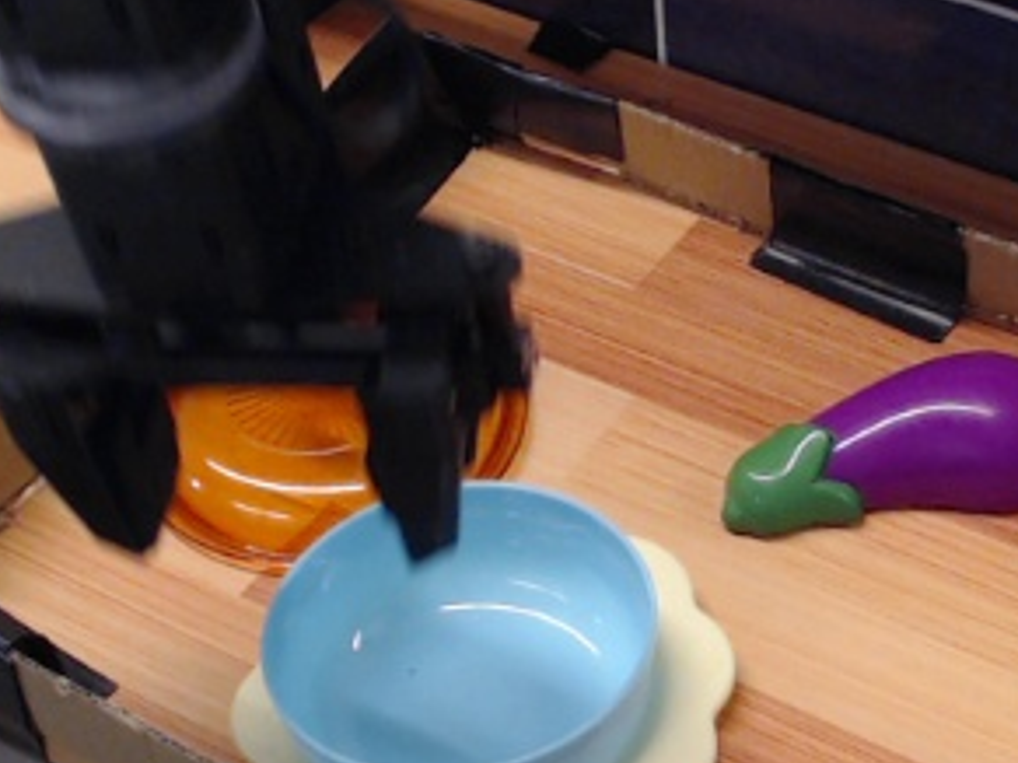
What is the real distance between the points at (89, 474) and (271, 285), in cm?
6.0
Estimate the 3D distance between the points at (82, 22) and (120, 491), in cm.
10.9
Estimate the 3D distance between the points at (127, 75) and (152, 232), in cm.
3.2
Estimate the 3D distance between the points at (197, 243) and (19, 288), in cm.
3.9
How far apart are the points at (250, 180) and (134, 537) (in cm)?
9.1
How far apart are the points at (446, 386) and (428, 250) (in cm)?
2.2
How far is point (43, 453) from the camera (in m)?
0.366
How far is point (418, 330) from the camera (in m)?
0.350
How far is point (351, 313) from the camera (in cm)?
34.1
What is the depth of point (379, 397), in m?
0.350
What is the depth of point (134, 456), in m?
0.385
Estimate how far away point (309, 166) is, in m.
0.354
